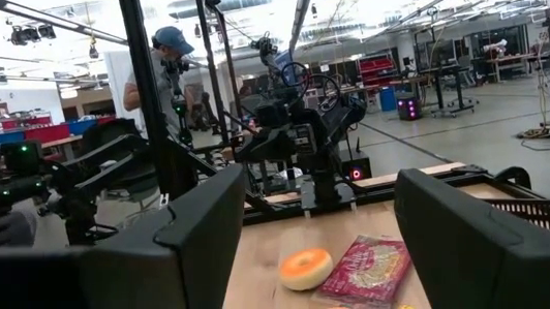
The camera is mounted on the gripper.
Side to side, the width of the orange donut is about 8.5 centimeters.
